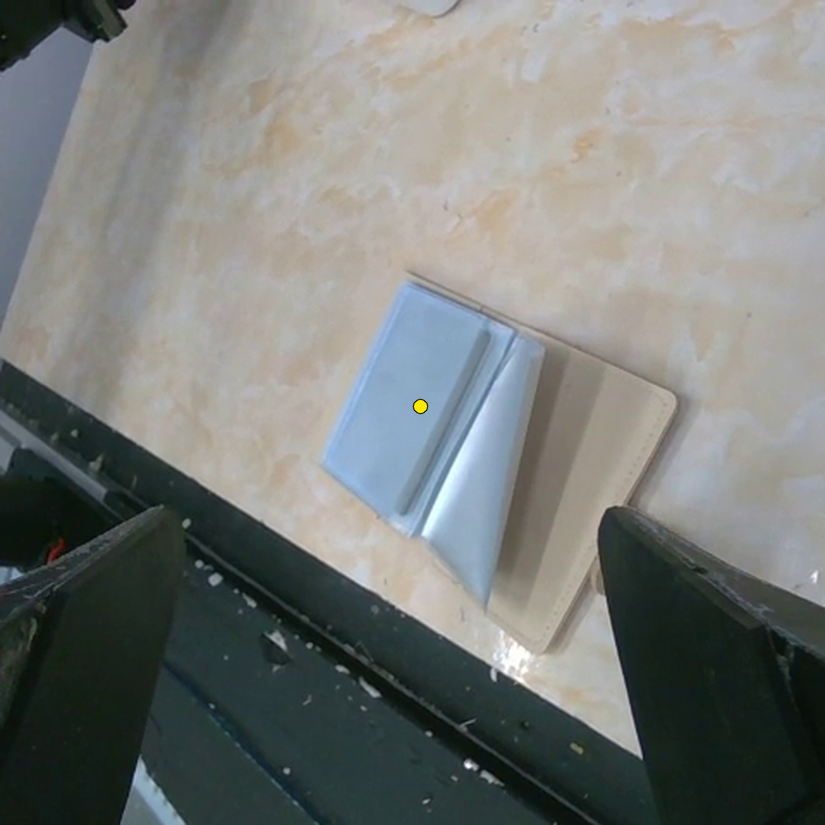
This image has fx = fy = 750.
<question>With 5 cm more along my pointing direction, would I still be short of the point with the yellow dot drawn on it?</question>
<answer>yes</answer>
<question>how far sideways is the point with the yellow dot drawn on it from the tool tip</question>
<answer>right 0.9 cm</answer>
